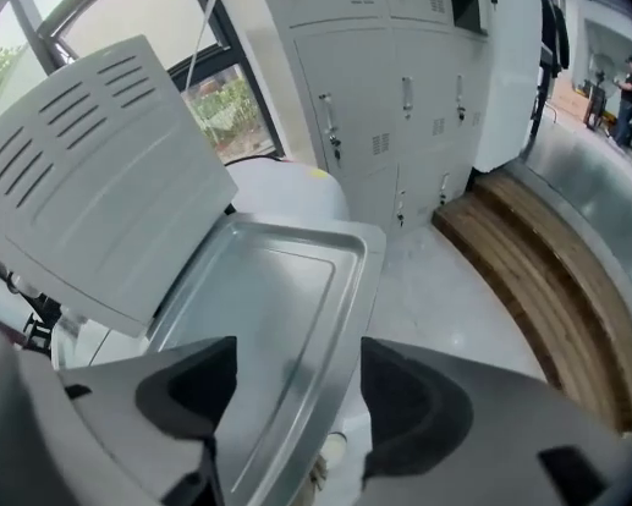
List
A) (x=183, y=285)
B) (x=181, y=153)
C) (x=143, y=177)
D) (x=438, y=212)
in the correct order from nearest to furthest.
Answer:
1. (x=143, y=177)
2. (x=181, y=153)
3. (x=183, y=285)
4. (x=438, y=212)

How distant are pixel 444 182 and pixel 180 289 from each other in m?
1.067

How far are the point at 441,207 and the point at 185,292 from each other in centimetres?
114.2

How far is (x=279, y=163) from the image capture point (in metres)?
0.337

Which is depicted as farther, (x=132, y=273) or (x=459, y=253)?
(x=459, y=253)

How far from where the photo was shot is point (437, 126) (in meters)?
0.555

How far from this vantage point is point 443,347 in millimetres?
658

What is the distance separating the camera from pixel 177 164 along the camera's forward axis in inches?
6.40

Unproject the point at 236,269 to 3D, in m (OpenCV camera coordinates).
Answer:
(-0.093, 0.020, 0.203)

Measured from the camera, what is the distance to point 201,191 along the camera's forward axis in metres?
0.199

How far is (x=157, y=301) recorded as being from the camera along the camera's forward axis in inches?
6.48

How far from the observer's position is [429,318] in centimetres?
73.5

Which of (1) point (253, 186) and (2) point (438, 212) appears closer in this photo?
(1) point (253, 186)

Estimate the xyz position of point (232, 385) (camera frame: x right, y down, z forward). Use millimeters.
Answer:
(-41, 69, 77)

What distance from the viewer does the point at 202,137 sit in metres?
0.181

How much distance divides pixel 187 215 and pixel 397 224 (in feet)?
2.908

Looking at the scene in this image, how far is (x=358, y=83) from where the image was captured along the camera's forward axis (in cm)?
38.3

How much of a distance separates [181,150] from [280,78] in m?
0.459

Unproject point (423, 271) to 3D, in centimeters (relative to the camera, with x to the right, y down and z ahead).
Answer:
(52.7, 9.3, 84.6)

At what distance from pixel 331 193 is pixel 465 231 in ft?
2.951

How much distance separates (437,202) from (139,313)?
1145 millimetres

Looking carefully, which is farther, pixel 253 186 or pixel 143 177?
pixel 253 186

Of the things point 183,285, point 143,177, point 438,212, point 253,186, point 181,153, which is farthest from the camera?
point 438,212
